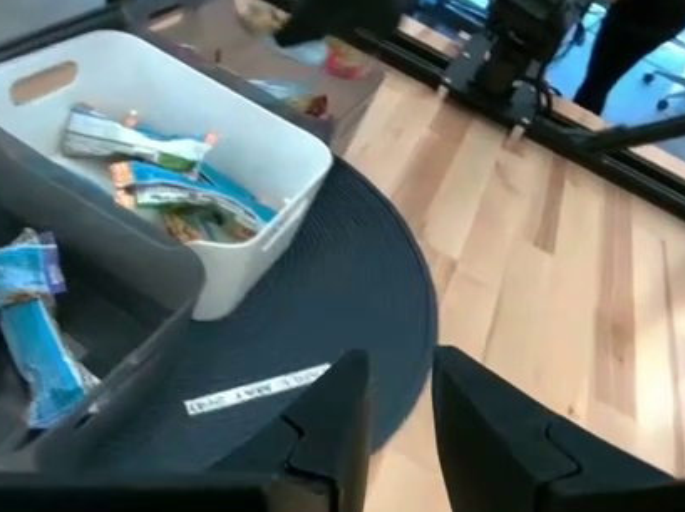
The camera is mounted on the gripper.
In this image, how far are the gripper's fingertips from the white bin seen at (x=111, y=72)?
38.9 centimeters

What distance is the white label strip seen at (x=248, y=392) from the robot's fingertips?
23.9 centimeters

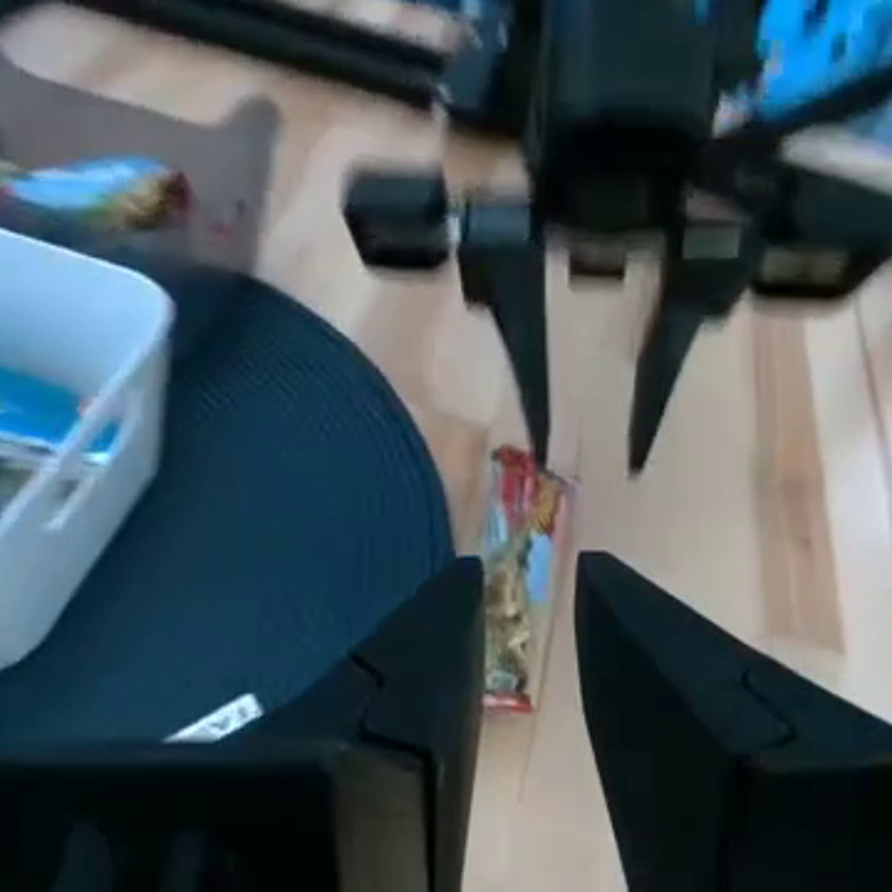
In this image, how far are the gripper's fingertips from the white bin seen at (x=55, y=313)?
27.0 centimeters

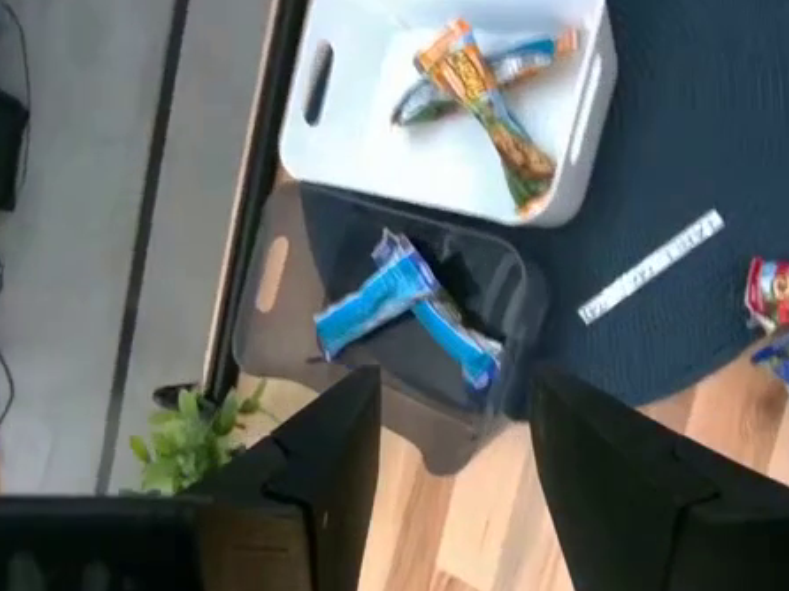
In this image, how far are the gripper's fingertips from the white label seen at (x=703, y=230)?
27.7 centimeters

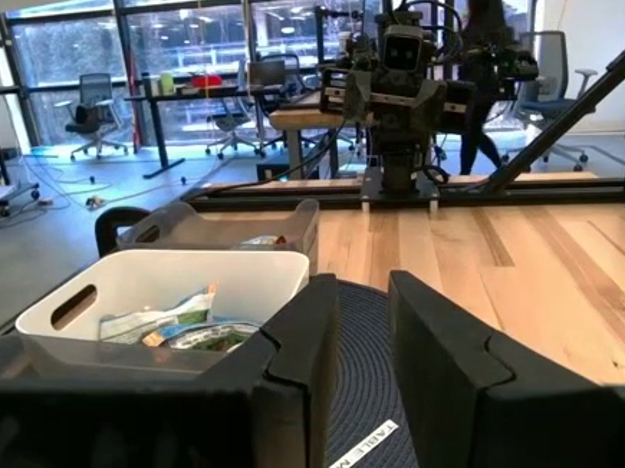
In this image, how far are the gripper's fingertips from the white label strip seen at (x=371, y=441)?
24.1 centimeters

